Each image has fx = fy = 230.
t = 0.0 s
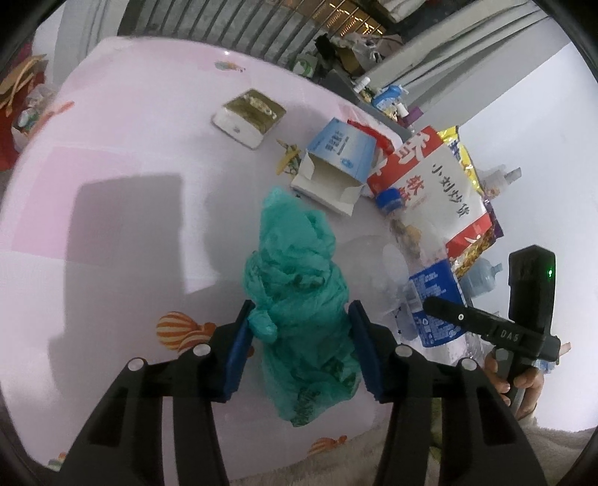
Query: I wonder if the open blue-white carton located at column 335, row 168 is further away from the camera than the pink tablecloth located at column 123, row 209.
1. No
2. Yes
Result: 2. Yes
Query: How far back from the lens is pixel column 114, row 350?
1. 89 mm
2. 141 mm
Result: 1. 89 mm
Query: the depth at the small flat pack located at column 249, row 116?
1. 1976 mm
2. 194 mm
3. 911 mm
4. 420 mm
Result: 2. 194 mm
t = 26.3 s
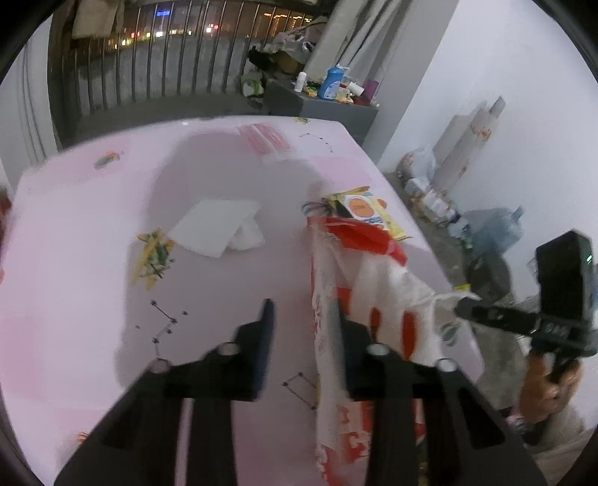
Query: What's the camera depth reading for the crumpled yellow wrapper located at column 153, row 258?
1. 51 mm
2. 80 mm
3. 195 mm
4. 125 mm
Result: 3. 195 mm
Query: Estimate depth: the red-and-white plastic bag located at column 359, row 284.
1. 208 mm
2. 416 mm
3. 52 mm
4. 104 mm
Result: 1. 208 mm
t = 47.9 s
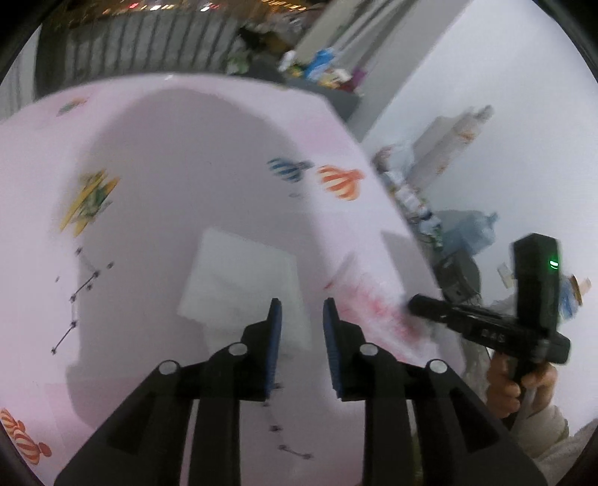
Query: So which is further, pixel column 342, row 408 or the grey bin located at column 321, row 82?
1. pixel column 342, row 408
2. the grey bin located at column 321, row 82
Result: 2. the grey bin located at column 321, row 82
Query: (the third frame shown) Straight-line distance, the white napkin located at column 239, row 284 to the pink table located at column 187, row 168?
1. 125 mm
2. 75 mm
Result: 1. 125 mm
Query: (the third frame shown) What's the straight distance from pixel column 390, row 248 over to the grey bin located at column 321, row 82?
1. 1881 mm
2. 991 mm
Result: 2. 991 mm
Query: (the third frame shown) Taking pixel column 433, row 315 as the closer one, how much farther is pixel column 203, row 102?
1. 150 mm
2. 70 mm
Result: 2. 70 mm
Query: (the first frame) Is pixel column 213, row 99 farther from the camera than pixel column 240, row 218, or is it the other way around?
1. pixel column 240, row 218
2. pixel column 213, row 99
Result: 2. pixel column 213, row 99
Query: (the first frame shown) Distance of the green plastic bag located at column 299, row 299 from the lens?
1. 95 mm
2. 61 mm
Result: 1. 95 mm
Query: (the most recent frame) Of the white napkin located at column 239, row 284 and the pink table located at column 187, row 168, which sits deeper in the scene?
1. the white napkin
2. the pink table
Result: 2. the pink table
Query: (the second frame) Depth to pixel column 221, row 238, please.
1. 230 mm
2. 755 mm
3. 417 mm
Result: 1. 230 mm
